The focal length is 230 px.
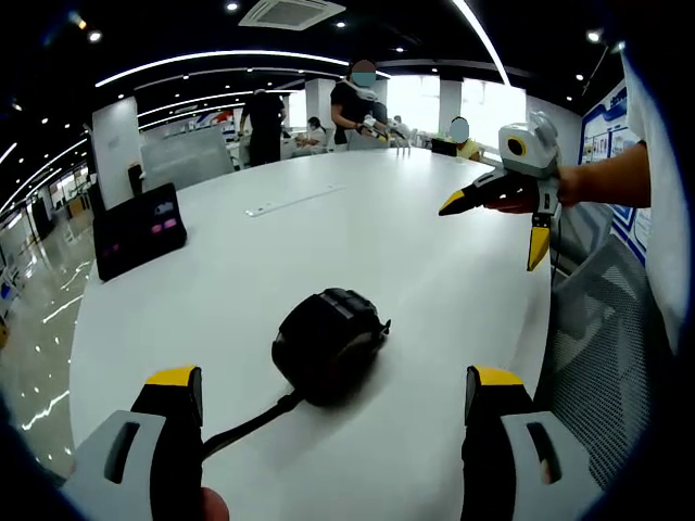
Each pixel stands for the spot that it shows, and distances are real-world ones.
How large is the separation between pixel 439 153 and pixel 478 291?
1.804 m

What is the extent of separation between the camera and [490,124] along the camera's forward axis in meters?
3.689

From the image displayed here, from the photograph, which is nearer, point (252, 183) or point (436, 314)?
point (436, 314)

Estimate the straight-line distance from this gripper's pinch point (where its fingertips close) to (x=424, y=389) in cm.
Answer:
11.8

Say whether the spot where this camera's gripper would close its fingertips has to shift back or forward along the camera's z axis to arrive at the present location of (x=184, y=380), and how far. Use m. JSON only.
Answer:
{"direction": "back", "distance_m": 0.042}

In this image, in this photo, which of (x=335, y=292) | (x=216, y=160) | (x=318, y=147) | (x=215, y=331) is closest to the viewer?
(x=335, y=292)

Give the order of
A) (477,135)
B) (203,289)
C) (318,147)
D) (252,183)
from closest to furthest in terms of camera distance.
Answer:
(203,289) < (252,183) < (318,147) < (477,135)

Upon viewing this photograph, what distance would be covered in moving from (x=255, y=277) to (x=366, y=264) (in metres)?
0.167

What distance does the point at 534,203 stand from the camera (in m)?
0.220

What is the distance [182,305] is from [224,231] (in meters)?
0.221

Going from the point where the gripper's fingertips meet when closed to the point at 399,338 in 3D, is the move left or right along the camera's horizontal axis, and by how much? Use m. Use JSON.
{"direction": "right", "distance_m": 0.058}

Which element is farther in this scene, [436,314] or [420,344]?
[436,314]

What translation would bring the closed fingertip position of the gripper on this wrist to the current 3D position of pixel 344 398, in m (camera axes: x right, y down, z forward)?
(-0.001, 0.061, 0.064)

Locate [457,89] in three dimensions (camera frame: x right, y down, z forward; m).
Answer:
(2.726, -4.125, 3.747)

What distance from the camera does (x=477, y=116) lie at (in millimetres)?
3807

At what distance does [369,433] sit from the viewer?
0.153 metres

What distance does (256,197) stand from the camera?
0.633 metres

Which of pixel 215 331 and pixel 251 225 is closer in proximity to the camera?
pixel 215 331

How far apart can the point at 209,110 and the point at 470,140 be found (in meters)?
6.565

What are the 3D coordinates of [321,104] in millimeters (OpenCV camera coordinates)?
(-556, -4359, 5194)

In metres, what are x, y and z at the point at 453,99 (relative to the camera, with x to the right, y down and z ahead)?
(2.638, -3.917, 3.952)

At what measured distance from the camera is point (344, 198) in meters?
0.602

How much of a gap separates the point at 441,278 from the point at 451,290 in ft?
0.093

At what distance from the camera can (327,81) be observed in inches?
194.83

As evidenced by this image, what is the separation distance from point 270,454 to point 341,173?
89.4cm

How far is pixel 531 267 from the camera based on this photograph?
8.09 inches

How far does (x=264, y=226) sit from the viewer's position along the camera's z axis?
46.2cm
